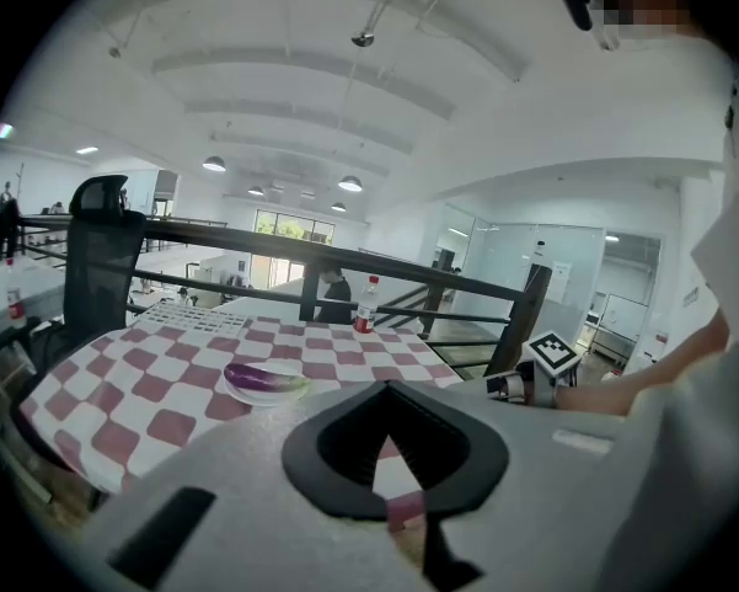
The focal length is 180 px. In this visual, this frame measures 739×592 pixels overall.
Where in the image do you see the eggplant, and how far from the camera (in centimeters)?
(262, 376), 33.7 centimeters

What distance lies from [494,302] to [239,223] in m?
8.251

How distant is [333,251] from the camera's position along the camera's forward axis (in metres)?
0.738

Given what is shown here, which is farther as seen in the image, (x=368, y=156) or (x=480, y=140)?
(x=368, y=156)

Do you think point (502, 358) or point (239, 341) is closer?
point (239, 341)

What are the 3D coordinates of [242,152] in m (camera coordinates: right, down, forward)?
(-3.850, -4.264, 4.159)

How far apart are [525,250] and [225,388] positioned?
4.536 meters

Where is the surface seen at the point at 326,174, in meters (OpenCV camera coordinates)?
(-1.439, -3.946, 5.359)

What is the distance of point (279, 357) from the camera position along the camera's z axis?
46.9cm

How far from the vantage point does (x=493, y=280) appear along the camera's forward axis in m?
3.743

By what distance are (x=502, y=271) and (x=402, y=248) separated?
2365 mm

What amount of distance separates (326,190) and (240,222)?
3316mm

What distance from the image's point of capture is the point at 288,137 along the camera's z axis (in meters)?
3.706

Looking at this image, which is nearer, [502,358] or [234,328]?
[234,328]

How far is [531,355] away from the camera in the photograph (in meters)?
0.195

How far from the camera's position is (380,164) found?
4522mm

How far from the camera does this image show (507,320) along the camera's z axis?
120.4cm

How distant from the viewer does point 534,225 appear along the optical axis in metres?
2.819
